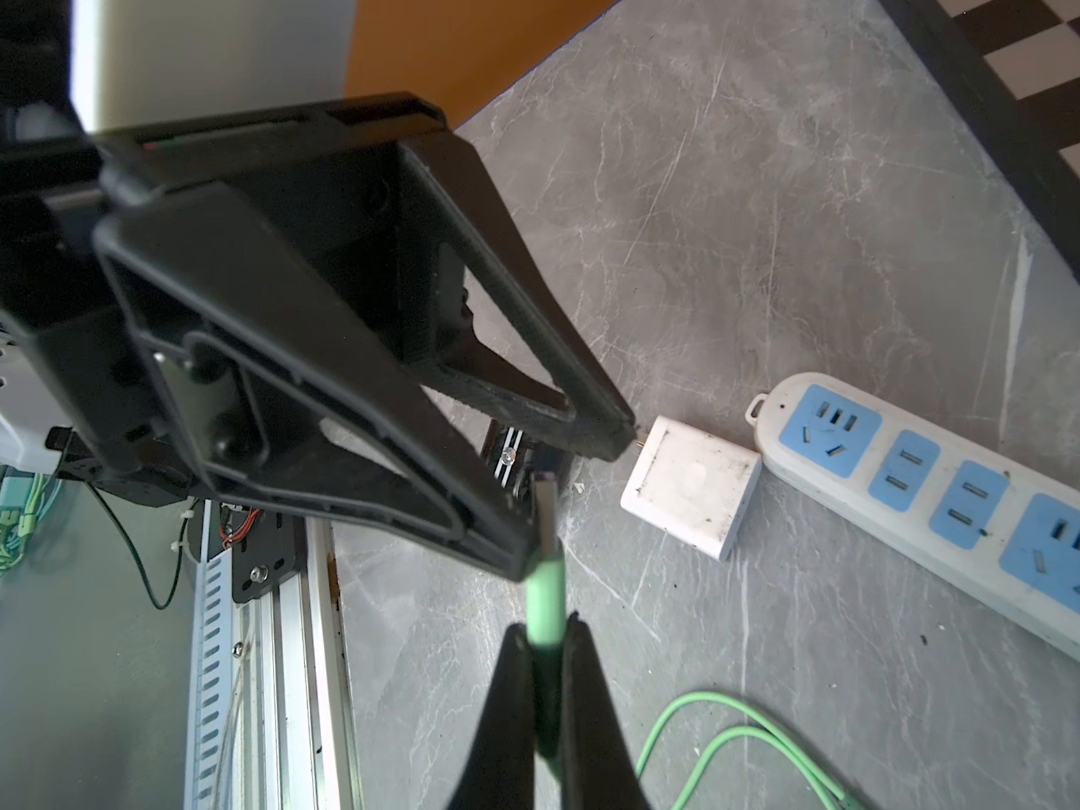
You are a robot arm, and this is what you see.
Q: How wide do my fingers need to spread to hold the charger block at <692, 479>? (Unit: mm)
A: 57 mm
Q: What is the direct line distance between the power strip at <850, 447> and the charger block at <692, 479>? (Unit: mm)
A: 74 mm
